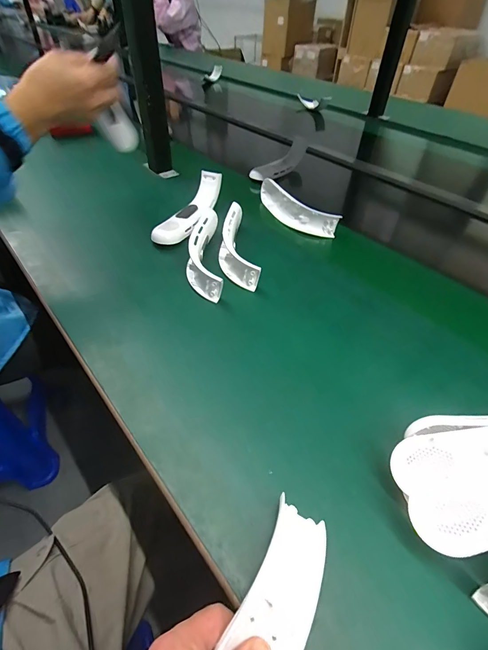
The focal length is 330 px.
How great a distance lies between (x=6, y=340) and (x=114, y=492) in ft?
1.281

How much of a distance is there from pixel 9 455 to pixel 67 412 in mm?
186

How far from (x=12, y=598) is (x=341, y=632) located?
40.0 cm

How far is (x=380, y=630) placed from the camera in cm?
23.9

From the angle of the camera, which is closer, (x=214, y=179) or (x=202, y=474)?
(x=202, y=474)

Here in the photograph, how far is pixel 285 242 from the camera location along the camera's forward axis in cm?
59.0

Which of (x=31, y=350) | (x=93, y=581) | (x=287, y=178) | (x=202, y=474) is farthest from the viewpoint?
(x=287, y=178)

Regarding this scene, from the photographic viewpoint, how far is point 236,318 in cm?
47.8

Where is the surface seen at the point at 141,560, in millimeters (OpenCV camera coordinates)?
(-164, 376, 531)

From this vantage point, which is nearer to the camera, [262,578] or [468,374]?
[262,578]

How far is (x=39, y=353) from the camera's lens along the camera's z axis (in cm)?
77.0

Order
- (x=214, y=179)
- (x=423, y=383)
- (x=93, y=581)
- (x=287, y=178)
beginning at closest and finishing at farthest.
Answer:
(x=423, y=383) → (x=93, y=581) → (x=214, y=179) → (x=287, y=178)

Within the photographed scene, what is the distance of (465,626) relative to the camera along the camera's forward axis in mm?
238

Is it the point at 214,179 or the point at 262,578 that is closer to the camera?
the point at 262,578

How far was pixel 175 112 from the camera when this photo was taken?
2.406 meters

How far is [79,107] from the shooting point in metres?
0.466

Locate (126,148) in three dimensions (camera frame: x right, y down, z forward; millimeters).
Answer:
(-236, -355, 667)

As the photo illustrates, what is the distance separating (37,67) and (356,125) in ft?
3.800

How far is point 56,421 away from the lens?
42.99 inches

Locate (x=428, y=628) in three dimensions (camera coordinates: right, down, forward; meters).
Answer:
(0.132, 0.218, 0.239)

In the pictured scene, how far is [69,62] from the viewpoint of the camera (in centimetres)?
44.2

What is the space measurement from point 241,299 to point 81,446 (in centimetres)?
93.4

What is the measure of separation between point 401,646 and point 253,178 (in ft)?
2.680
